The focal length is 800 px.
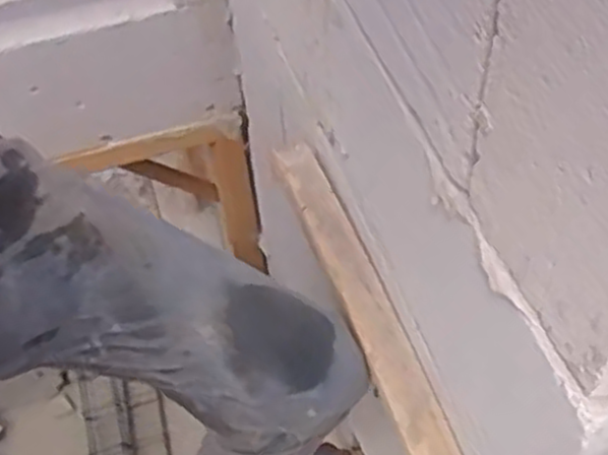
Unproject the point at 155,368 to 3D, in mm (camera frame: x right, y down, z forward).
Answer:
(-119, 113, 645)

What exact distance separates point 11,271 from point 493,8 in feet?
1.356

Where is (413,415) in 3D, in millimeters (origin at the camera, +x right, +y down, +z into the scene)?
(89, 153, 637)

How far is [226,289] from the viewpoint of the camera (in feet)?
2.124

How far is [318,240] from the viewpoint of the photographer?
75.4 centimetres

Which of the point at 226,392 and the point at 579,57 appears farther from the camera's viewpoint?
the point at 226,392

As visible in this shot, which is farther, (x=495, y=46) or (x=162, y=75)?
(x=162, y=75)

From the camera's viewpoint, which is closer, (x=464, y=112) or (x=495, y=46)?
(x=495, y=46)

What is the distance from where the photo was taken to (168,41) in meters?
1.151

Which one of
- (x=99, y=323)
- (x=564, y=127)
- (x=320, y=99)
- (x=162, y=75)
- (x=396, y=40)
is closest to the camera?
(x=564, y=127)

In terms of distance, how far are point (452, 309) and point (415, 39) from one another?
0.582ft

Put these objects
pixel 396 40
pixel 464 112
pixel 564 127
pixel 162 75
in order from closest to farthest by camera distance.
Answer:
pixel 564 127, pixel 464 112, pixel 396 40, pixel 162 75

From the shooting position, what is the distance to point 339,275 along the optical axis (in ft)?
2.398

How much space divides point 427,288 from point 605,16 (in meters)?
0.327

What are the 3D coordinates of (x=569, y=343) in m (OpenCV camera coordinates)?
(0.133, 0.058, 0.390)

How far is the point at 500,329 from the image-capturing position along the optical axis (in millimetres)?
459

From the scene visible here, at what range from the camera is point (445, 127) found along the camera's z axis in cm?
47.6

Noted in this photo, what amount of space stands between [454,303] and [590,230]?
0.195 metres

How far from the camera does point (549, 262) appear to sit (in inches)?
15.31

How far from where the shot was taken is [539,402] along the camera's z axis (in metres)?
0.429

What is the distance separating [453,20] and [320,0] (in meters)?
0.258

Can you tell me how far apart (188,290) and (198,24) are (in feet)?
1.976

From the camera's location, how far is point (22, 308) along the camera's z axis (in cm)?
62.6
